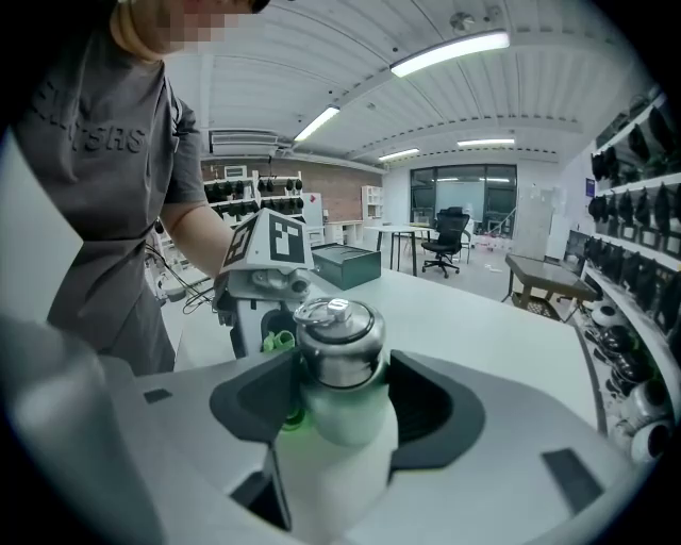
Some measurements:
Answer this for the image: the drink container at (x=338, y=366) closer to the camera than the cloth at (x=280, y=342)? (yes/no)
Yes.
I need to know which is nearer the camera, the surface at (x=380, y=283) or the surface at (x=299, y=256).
The surface at (x=299, y=256).
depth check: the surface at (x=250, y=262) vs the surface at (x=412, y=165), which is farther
The surface at (x=412, y=165).
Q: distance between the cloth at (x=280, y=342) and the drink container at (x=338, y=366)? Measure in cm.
8.7 cm.
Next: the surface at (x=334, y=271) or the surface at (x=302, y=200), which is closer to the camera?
The surface at (x=334, y=271).
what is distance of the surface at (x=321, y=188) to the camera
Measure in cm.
412.5 cm.
